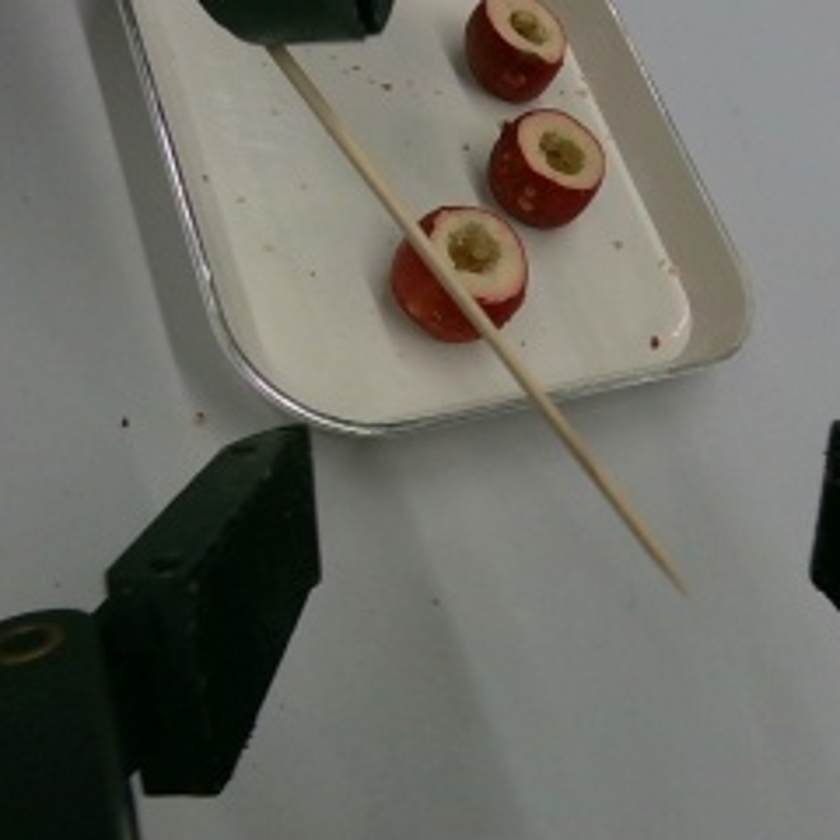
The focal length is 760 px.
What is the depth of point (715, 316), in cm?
22.1
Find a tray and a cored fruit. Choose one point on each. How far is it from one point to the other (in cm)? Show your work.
Tray: pixel (638, 313), depth: about 21.7 cm
Cored fruit: pixel (509, 78), depth: about 21.5 cm
Offset across the image: about 7.6 cm
Depth offset = 21.7 - 21.5 = 0.2 cm
Straight-line distance = sqrt(offset across the image^2 + depth offset^2) = sqrt(7.6^2 + 0.2^2) = 7.6 cm
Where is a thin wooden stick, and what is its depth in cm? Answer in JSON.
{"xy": [281, 57], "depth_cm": 10.0}
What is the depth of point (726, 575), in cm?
20.0
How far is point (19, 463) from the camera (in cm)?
13.3
